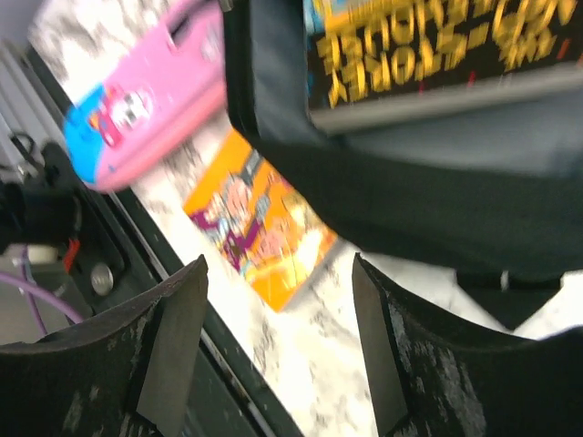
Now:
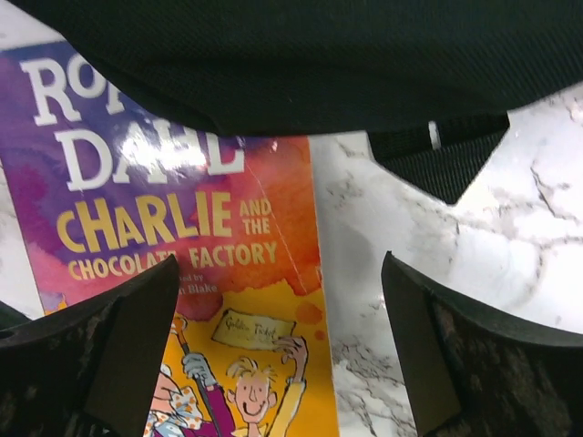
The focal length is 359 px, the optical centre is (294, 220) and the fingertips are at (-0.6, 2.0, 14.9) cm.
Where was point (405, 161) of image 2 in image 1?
[480, 292]
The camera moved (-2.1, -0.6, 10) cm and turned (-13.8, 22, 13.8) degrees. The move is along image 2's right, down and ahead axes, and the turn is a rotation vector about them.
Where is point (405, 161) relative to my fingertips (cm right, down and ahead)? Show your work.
Same point in image 1: (480, 292)
Lens distortion: small
Without the rotation = (480, 292) rotated by (13.8, -22, -13.8) degrees = (328, 176)
Parallax in x = 328 − 405 = -77 px
Pixels from centre = 328 − 294 = 34 px
Depth = (focal length × move right − pixels from centre × move ahead) ÷ parallax = (359 × (-2.1) − 34 × 10) ÷ (-77) = (-753.9 − 340) ÷ (-77) = -1093.9 ÷ (-77) = 14.2 cm
Right of the camera = (x − centre x) × depth ÷ focal length = (405 − 294) × 14.2 ÷ 359 = 4.4 cm
Down from the camera = (y − centre y) × depth ÷ focal length = (161 − 220) × 14.2 ÷ 359 = -2.3 cm
From the fingertips = (right, down, depth) − fingertips = (4.4, -2.3, 14.2) − (-0.6, 2.0, 14.9) = (5.0, -4.3, -0.7) cm
Is that point where the fingertips would close? no
